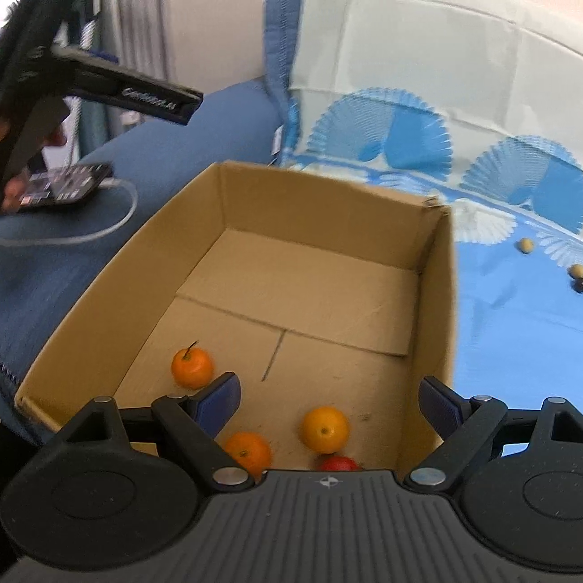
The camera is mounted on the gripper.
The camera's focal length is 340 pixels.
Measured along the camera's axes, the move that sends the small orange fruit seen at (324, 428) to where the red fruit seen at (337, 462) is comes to 9 mm to the right, 24 mm down and 11 mm back.
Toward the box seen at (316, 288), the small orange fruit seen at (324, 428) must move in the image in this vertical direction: up.
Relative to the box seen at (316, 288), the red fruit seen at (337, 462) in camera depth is closer.
